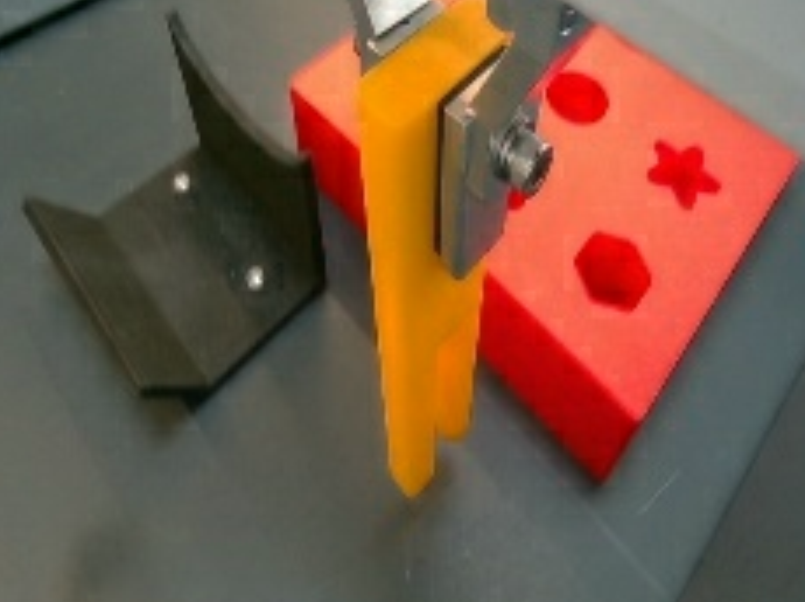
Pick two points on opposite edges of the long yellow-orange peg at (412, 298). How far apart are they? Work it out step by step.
True size ≈ 14.5 cm
Edge pixels: (397, 480), (435, 23)
Size in pixels = √((435 − 397)² + (480 − 23)²) = 459 px
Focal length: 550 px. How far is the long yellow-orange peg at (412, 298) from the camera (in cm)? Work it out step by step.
Depth = focal length × true size / size in pixels = 550 × 14.5 / 459 = 17.4 cm
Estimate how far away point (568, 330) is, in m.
0.24
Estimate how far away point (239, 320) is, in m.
0.29
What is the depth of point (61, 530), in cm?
24.7
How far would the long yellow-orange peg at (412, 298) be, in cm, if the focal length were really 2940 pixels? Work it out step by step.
Depth = focal length × true size / size in pixels = 2940 × 14.5 / 459 = 92.9 cm
